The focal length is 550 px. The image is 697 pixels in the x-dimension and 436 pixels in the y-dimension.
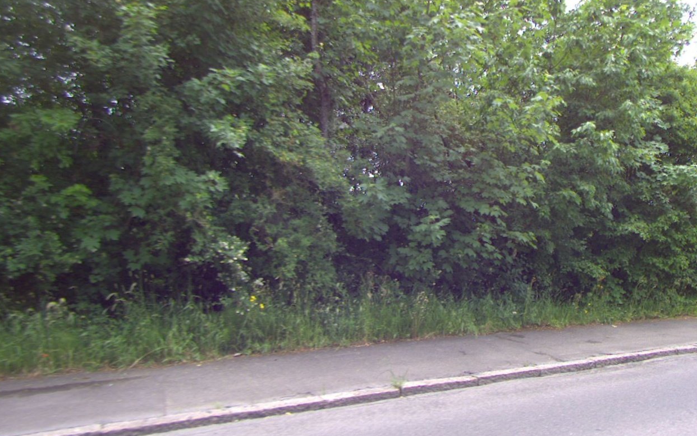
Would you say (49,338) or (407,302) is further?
(407,302)

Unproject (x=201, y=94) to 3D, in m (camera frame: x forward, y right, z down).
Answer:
(6.15, -1.57, -1.28)

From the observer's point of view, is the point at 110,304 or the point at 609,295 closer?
the point at 110,304

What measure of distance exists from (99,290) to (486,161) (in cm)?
590

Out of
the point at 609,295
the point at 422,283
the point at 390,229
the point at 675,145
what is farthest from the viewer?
the point at 675,145

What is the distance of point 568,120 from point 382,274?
4.51 m

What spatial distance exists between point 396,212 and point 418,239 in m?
0.97

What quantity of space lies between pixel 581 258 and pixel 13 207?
352 inches

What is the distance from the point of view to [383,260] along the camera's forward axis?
888cm

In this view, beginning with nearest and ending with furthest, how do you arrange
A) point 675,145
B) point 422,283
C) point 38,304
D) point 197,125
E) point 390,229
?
point 197,125 → point 38,304 → point 422,283 → point 390,229 → point 675,145

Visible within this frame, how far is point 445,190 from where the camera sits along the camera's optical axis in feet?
30.2

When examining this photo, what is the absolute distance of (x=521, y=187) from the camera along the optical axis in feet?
28.7

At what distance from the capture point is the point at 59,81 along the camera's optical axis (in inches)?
259

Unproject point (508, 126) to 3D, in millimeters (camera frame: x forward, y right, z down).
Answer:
(8047, 2361, -1290)

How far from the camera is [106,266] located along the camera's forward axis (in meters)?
6.72

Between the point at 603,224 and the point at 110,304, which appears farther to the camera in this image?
the point at 603,224

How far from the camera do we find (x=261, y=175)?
8.16 m

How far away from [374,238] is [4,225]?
5244 millimetres

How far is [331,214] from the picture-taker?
371 inches

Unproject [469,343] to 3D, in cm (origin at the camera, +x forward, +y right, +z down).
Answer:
(729, 163, 163)

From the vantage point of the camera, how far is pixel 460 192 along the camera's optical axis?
897 cm

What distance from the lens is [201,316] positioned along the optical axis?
6.73 metres

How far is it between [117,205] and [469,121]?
5.47m
